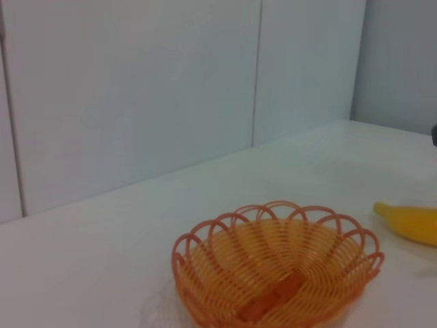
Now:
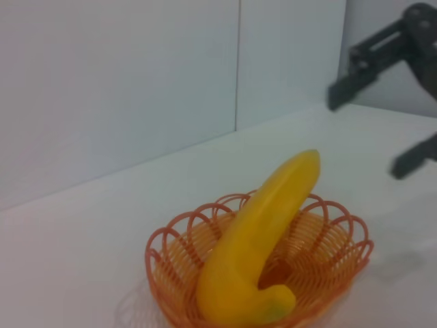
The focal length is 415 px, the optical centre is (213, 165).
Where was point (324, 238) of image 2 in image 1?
[337, 250]
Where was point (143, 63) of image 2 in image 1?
[165, 80]
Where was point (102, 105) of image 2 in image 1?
[127, 119]
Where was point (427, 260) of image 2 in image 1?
[434, 274]
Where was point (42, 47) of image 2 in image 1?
[75, 64]
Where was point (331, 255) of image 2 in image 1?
[343, 266]
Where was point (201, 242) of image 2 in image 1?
[220, 249]
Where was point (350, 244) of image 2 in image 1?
[362, 256]
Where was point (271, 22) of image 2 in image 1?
[286, 43]
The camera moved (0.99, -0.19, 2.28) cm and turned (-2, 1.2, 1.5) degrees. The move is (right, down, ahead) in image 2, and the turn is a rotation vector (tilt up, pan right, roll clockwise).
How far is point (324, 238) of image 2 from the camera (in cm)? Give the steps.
Match in image 1: (337, 250)
Lens distortion: small
With the camera's turn undone = (337, 250) rotated by (2, -1.2, -1.5) degrees = (329, 231)
Parallax in y = 231 - 238 = -7 px, too small to triangulate
Depth ≈ 33.4 cm
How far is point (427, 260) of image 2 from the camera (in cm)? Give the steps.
Match in image 1: (434, 274)
Lens distortion: small
With the camera's turn undone = (434, 274) rotated by (2, -1.2, -1.5) degrees = (424, 252)
Parallax in y = 252 - 260 = -8 px, too small to triangulate
Depth ≈ 34.9 cm
